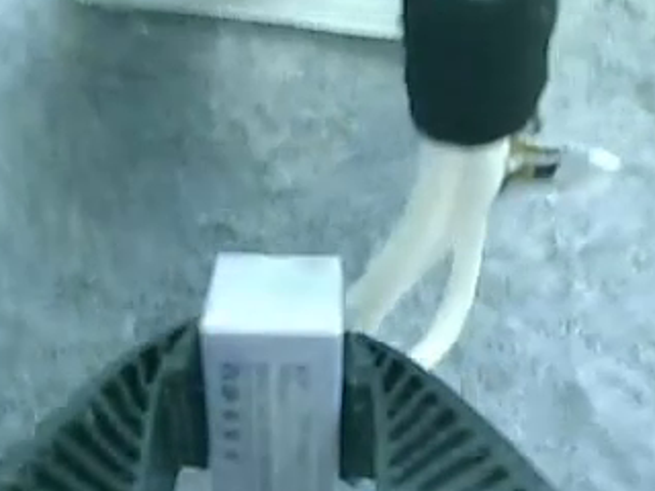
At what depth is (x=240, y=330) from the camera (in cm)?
12.0

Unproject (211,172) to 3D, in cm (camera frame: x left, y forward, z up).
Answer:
(3.2, 25.7, 2.0)

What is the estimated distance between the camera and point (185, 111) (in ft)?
0.867

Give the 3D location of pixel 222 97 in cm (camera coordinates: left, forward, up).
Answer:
(3.1, 26.5, 4.3)

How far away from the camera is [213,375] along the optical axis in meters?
0.121

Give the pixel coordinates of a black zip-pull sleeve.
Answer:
(482, 54)

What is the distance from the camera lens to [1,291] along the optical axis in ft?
0.826

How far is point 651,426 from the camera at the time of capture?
0.227m

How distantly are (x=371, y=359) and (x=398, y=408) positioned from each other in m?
0.013

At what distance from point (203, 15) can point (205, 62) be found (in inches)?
0.64

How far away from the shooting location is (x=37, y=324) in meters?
0.248

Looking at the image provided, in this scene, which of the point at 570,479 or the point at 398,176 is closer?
the point at 570,479

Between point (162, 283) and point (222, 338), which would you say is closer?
point (222, 338)

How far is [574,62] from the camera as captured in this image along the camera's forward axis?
26.0 cm

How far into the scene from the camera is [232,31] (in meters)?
0.271

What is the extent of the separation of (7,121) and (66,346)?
72 mm

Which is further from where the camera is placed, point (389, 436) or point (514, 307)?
point (514, 307)
